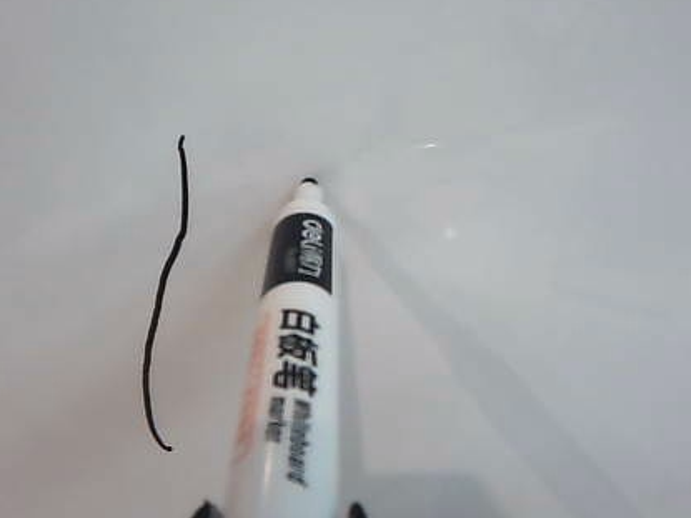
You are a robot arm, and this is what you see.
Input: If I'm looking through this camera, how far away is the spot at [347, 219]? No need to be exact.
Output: It's 19 cm away.
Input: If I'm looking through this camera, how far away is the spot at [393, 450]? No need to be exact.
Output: It's 22 cm away.
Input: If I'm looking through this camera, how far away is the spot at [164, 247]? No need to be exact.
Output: It's 23 cm away.
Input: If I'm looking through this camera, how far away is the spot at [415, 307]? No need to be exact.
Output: It's 19 cm away.
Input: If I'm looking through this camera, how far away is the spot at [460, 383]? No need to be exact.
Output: It's 20 cm away.
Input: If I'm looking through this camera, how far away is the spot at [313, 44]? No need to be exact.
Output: It's 18 cm away.
